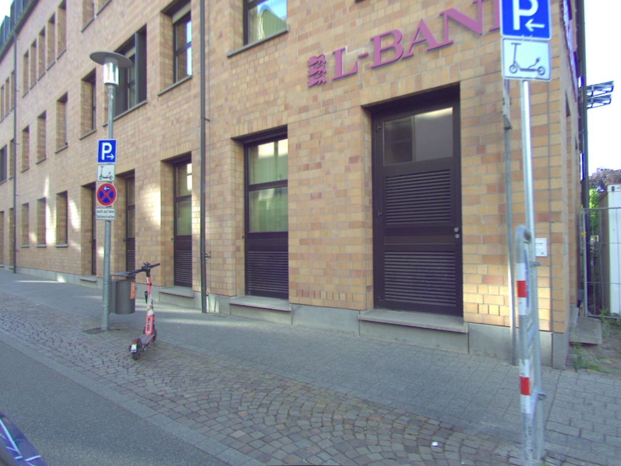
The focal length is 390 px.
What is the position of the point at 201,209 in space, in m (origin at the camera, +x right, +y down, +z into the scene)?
(-2.40, -0.51, 8.49)

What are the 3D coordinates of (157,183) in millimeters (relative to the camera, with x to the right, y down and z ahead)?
(-3897, -1219, 9854)

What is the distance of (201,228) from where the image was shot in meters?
8.44

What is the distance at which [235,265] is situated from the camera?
7.80 metres

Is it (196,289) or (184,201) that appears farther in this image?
(184,201)

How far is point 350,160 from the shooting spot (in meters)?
6.10

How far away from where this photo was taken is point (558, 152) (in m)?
4.46

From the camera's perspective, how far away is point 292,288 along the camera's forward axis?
6.79m

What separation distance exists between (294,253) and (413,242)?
2.06 m

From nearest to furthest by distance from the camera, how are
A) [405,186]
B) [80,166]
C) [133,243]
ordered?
[405,186]
[133,243]
[80,166]

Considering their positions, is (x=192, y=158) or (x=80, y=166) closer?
(x=192, y=158)

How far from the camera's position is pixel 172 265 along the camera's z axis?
32.7ft

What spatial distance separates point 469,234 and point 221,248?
476 centimetres

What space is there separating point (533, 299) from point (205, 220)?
6.14m

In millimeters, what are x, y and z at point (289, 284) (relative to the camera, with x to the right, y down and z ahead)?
(-403, 954, 7347)

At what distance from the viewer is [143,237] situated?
10356mm

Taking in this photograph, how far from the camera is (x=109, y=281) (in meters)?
11.9

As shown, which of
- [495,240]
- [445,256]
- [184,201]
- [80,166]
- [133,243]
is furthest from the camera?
[80,166]

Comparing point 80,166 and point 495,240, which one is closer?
point 495,240

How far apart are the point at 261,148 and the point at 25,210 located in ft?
59.6

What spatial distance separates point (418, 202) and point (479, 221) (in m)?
1.05

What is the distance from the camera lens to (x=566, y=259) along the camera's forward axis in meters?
4.42

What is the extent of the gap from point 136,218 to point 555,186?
982cm
